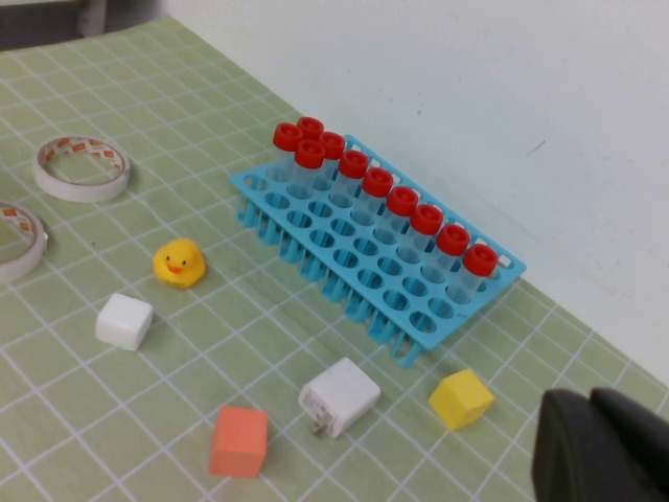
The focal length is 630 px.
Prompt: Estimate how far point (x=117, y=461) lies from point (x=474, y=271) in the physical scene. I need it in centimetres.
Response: 34

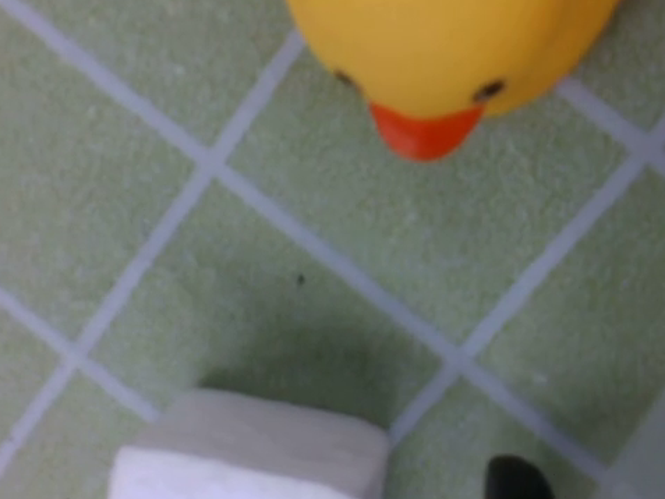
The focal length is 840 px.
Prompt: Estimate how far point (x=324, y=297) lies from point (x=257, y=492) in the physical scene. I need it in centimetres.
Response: 3

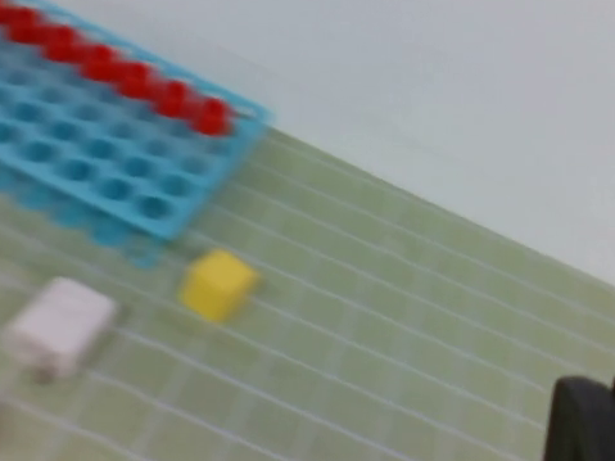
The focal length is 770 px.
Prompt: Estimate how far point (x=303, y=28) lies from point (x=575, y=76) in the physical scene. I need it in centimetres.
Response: 24

